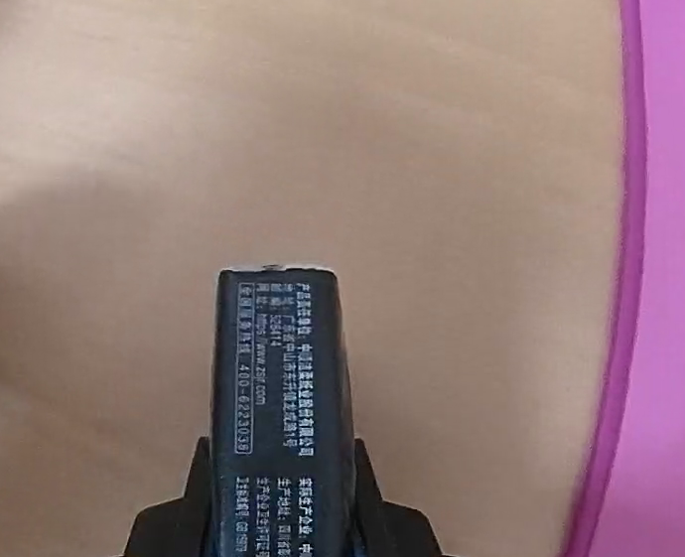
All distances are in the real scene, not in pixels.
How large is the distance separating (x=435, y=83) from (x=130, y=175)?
9.4 centimetres

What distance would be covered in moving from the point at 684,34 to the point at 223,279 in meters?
0.199

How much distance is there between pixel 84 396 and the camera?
141mm

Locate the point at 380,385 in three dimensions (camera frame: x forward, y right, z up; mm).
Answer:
(144, 9, -25)

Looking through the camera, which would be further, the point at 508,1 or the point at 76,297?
the point at 508,1

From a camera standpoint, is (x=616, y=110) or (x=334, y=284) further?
(x=616, y=110)

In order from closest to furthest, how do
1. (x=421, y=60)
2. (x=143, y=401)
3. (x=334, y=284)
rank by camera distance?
(x=334, y=284) → (x=143, y=401) → (x=421, y=60)

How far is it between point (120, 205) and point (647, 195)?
0.154m

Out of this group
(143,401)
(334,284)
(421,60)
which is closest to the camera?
(334,284)

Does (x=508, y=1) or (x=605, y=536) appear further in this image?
(x=508, y=1)

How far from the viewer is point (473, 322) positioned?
5.93 inches

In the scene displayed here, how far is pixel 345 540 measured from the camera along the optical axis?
8.8cm

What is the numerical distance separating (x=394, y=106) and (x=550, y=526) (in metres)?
0.121

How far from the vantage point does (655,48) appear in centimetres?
18.8

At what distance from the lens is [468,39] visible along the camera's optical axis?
184 mm

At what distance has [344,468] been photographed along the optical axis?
9.4cm

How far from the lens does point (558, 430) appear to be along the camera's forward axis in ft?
0.462

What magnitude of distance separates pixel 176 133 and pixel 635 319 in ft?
0.458

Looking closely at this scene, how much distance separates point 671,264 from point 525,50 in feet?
0.265

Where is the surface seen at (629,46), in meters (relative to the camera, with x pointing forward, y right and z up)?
(0.187, 0.104, 0.082)

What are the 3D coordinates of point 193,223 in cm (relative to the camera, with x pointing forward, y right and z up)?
(15.9, -4.0, 1.5)

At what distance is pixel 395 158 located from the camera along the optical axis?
16.7cm

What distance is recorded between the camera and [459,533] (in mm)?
131
